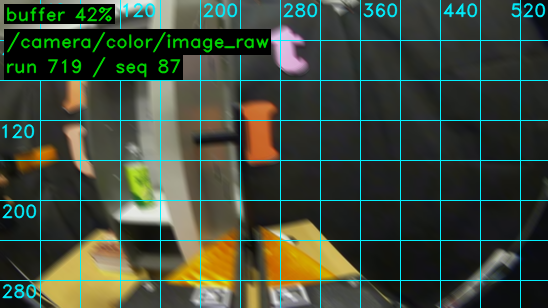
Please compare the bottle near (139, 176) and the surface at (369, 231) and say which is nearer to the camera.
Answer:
bottle near (139, 176)
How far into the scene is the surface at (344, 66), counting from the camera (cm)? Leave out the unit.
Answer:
114.5
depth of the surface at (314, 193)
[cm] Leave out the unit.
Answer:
117.8
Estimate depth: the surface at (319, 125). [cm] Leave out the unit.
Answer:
114.6
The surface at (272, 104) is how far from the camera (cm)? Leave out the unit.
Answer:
108.9
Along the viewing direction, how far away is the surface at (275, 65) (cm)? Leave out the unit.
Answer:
107.1
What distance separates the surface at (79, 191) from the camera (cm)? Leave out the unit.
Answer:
72.4
